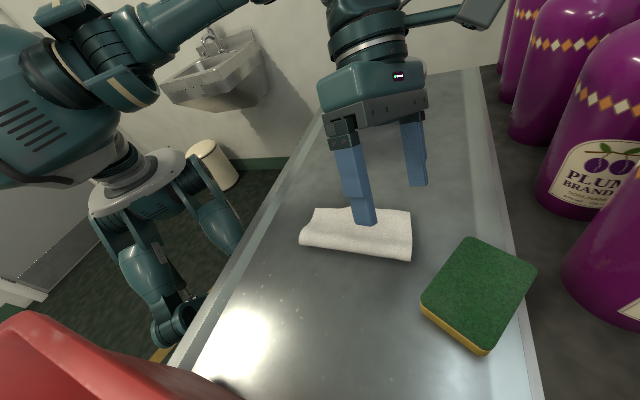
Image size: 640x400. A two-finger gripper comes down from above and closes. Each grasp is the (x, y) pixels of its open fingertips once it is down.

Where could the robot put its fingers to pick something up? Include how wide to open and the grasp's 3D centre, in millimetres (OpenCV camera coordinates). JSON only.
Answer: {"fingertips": [[432, 268], [525, 325]], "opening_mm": 87, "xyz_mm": [156, 96, 240]}

